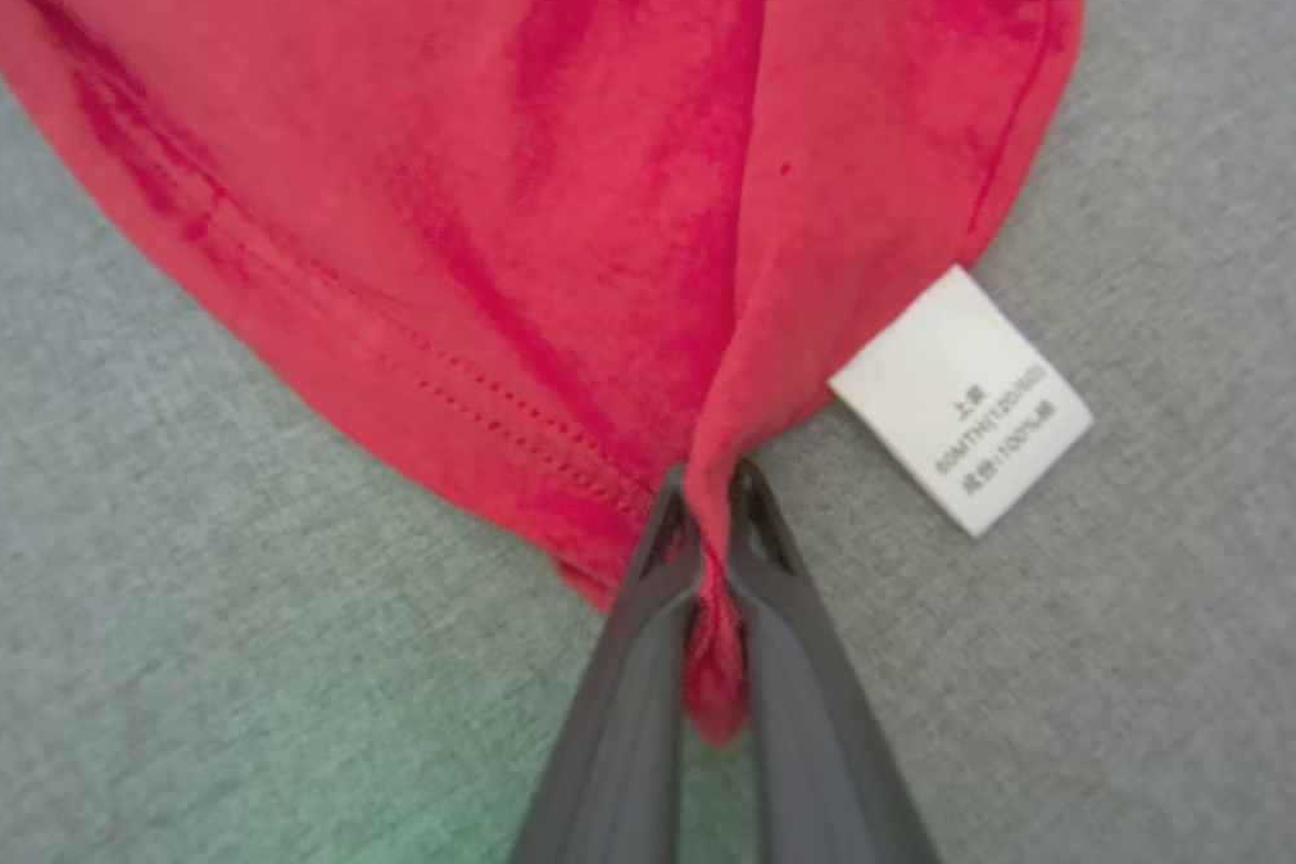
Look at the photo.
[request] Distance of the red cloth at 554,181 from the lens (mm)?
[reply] 96mm
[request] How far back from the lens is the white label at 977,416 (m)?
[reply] 0.09m
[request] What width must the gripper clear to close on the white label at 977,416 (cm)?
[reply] 3cm
